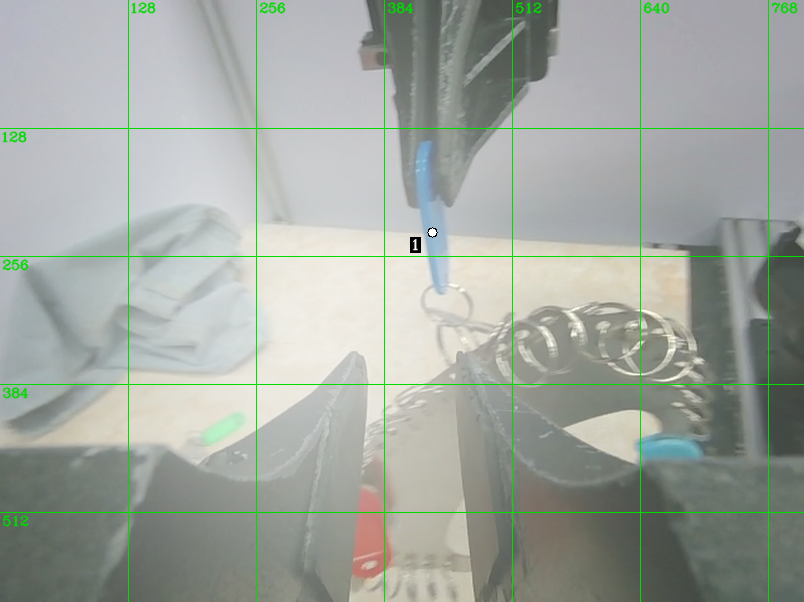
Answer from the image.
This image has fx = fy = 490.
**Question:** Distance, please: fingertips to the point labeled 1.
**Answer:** Approximately 4.0 cm.

